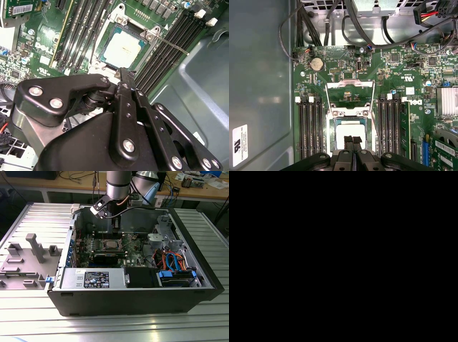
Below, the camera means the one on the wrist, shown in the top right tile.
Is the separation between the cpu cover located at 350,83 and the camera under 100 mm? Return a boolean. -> False
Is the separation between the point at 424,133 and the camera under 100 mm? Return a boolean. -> False
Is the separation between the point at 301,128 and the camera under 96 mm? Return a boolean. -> False
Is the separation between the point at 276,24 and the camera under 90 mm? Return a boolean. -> False
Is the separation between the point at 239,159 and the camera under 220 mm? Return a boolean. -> True
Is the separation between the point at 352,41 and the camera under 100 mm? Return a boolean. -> False
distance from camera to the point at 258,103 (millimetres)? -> Around 142 mm.
